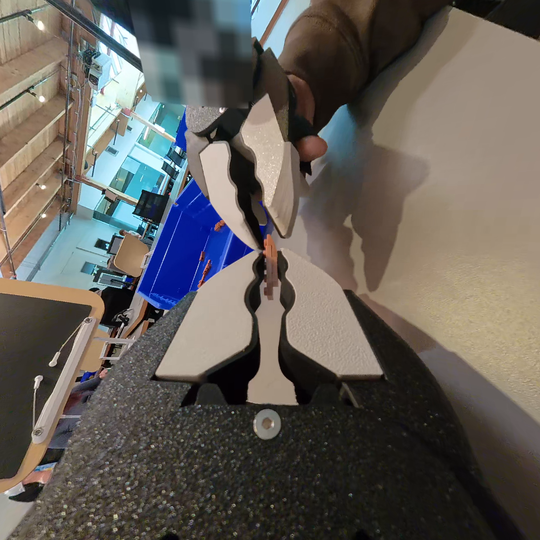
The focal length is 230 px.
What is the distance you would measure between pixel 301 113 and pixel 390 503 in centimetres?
22.9

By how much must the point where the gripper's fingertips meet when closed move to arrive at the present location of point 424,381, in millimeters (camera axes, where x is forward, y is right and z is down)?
(-82, 43, 40)

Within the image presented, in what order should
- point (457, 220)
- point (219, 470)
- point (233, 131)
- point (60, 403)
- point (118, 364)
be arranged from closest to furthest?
1. point (219, 470)
2. point (118, 364)
3. point (457, 220)
4. point (233, 131)
5. point (60, 403)

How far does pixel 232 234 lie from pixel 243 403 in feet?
0.636

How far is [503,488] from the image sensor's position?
0.298 ft

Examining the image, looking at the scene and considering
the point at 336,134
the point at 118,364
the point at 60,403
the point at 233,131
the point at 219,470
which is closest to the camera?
the point at 219,470

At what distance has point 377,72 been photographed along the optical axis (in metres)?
0.241

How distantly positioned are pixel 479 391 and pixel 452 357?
16 mm

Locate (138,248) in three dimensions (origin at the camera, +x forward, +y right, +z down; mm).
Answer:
(2017, -1168, -189)

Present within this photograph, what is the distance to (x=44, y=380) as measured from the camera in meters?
0.412

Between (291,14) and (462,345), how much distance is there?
1.237 metres

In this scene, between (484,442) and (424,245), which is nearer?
(484,442)

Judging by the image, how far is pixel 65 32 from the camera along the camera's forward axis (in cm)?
406.0

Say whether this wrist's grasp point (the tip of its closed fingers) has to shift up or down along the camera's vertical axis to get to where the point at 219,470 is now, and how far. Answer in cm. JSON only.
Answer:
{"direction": "down", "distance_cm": 4.8}

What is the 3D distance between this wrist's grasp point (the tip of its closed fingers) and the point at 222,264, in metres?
0.152

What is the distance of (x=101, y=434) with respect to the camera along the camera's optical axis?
51 millimetres

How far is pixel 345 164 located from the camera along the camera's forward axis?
0.239 m

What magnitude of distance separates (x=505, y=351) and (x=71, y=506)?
15.6cm

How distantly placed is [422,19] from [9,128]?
6.596m

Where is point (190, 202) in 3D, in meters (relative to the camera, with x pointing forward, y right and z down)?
(0.477, -0.167, -0.142)

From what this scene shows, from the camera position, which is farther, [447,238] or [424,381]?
[447,238]

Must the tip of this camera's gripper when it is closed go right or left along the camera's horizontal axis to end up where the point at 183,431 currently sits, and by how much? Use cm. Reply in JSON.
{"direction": "left", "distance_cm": 1.8}

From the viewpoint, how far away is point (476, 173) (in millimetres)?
138

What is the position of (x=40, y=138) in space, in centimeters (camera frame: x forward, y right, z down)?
(488.5, -494.6, -284.1)

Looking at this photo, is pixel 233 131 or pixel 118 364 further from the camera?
pixel 233 131

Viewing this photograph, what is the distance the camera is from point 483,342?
11.0 centimetres

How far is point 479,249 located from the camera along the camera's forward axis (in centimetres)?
12.4
